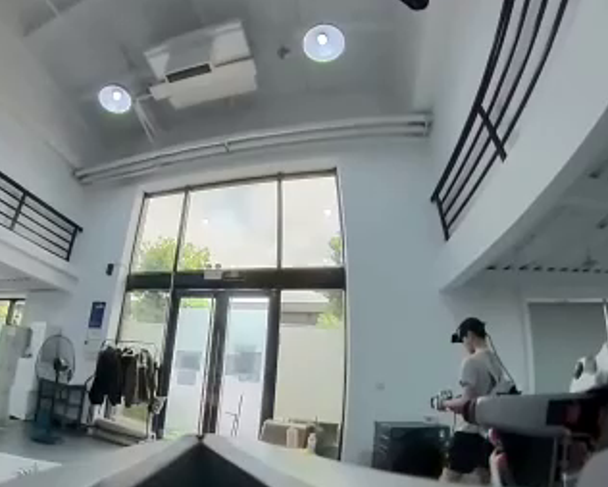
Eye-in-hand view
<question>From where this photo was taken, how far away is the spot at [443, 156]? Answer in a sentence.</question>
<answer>The spot at [443, 156] has a depth from the camera of 442.8 centimeters.</answer>
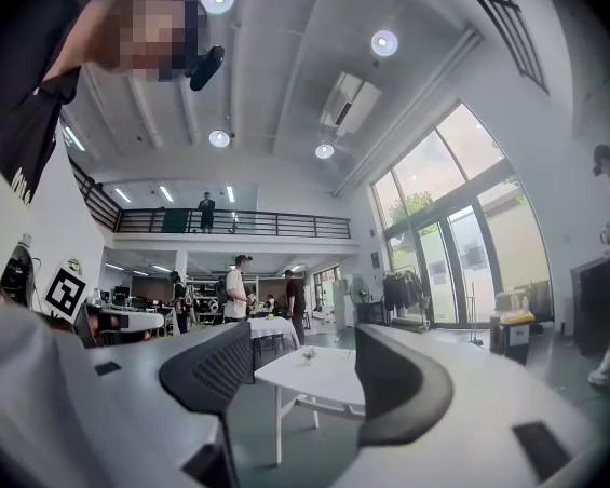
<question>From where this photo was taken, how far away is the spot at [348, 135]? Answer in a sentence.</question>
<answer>The spot at [348, 135] has a depth from the camera of 468.8 centimeters.</answer>
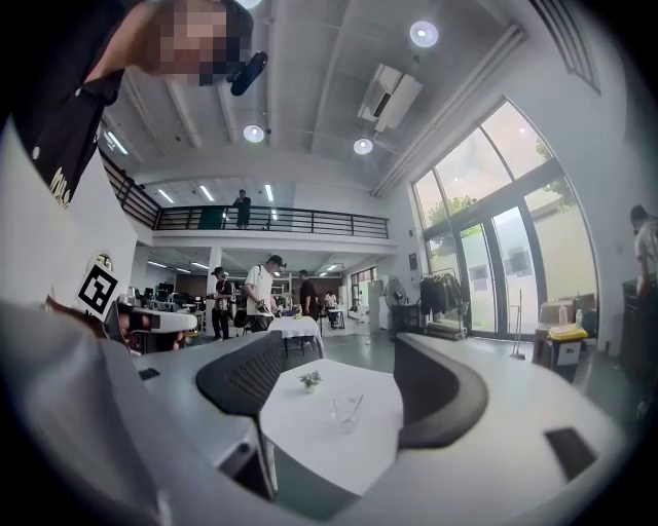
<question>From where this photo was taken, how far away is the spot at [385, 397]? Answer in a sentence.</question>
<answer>The spot at [385, 397] has a depth from the camera of 47.1 centimeters.</answer>
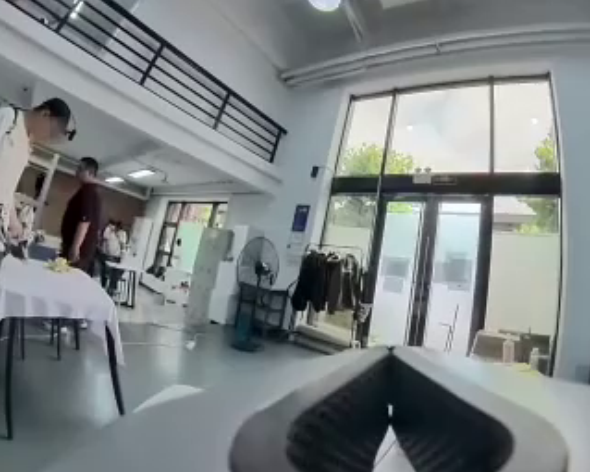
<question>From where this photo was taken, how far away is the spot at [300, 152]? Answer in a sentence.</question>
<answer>The spot at [300, 152] has a depth from the camera of 509.8 centimeters.</answer>
